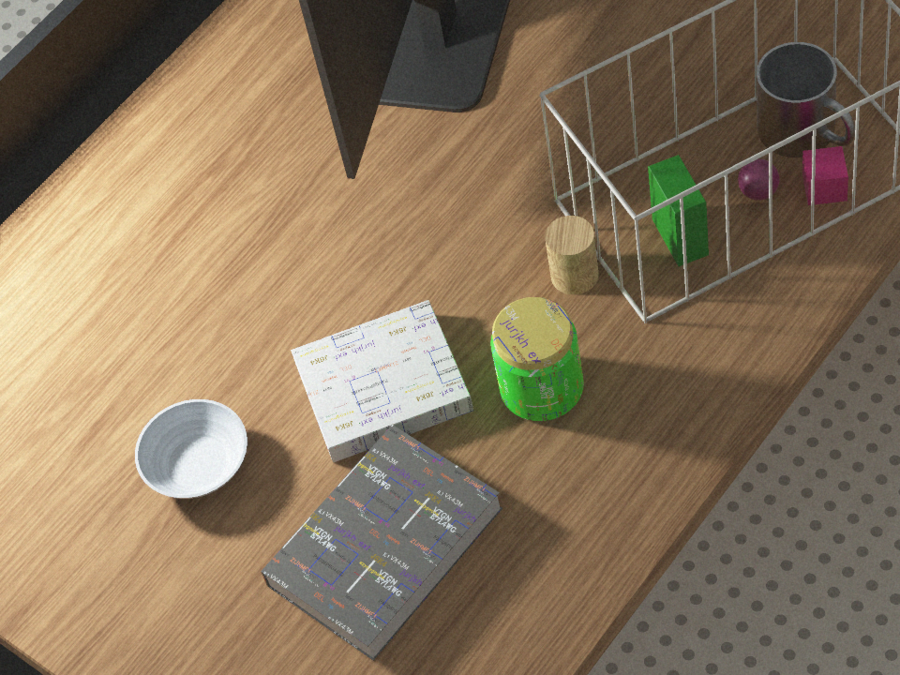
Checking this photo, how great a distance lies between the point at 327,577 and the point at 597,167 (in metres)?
0.469

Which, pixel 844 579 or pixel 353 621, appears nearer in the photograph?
pixel 353 621

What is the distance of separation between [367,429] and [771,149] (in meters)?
0.477

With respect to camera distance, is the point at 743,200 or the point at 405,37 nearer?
the point at 743,200

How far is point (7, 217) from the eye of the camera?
2387 mm

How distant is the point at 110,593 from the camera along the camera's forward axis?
80.64 inches

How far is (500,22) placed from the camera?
2380mm

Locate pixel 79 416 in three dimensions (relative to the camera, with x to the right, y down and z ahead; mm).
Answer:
(-380, 81, 2168)

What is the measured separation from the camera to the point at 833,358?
317.4cm

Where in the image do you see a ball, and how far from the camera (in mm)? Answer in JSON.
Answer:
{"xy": [757, 179], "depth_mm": 2177}

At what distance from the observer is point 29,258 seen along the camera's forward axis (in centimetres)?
229.2

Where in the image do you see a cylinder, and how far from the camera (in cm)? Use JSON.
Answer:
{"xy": [572, 254], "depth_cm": 211.6}

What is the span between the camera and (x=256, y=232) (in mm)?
2271

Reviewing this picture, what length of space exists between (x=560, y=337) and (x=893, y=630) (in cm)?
111.0

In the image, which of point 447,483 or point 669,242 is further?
point 669,242

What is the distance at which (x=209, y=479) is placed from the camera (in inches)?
82.73

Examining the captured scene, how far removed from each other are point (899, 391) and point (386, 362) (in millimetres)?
1242

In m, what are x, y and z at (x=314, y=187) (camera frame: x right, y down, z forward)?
(-0.147, -0.162, 2.295)

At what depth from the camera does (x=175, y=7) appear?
96.91 inches
